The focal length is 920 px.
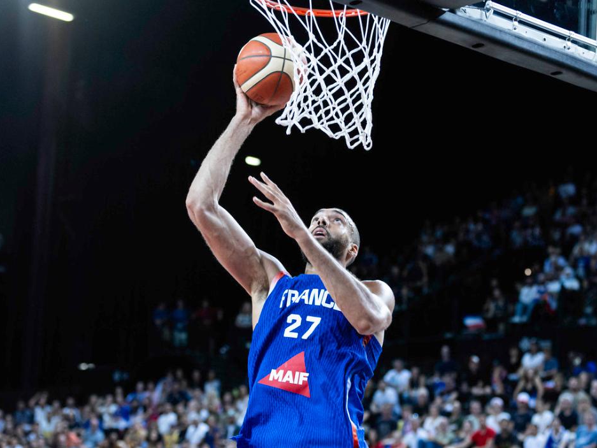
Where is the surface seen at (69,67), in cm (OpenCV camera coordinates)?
(-468, -319, 1889)

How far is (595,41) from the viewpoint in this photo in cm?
490

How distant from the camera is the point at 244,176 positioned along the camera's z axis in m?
20.4

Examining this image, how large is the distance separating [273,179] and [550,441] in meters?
10.4

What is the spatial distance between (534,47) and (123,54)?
1455 centimetres

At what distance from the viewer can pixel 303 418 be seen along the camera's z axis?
12.0 feet

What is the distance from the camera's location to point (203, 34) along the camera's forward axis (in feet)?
55.3

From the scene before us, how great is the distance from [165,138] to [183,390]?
20.5 feet

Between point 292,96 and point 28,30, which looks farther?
point 28,30

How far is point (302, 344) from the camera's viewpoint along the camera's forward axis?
381cm

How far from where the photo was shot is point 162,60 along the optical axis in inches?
722

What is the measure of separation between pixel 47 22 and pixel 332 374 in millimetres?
15476

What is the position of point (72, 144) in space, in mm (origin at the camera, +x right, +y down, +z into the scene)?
(-4987, -1742, 20362)

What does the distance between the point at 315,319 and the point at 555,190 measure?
595 inches

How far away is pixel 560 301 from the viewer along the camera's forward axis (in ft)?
44.0

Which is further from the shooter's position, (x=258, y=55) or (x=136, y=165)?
(x=136, y=165)

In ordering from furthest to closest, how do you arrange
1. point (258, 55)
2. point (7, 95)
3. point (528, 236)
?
point (7, 95)
point (528, 236)
point (258, 55)

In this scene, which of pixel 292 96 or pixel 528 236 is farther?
pixel 528 236

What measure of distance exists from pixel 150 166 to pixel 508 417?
38.7 feet

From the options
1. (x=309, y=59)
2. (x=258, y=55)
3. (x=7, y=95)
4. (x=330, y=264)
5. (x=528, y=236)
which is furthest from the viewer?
(x=7, y=95)

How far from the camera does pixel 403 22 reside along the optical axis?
4.21m

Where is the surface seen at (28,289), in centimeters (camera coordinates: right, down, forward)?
(-597, 144, 2045)

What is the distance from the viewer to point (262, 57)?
14.0 ft
